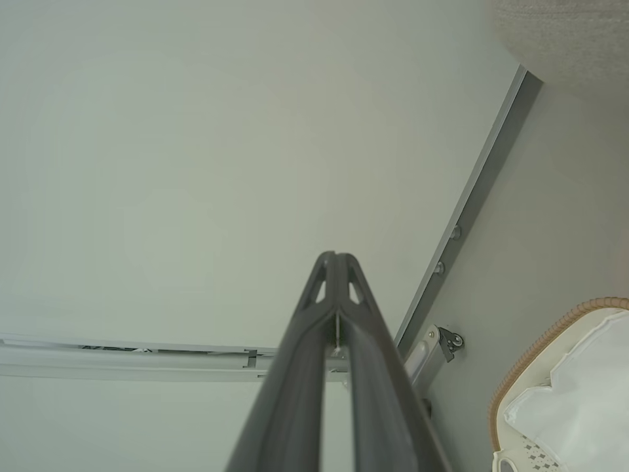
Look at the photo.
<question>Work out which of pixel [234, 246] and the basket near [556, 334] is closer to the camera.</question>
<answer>The basket near [556, 334] is nearer.</answer>
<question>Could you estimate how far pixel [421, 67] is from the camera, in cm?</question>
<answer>Around 54.8 centimeters.</answer>
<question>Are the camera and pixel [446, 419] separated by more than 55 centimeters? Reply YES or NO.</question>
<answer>YES</answer>
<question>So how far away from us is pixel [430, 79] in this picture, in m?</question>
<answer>It's roughly 0.558 meters from the lens.</answer>
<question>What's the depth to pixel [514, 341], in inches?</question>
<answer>It's roughly 23.6 inches from the lens.</answer>
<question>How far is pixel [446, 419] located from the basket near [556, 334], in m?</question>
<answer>About 0.531 meters.</answer>
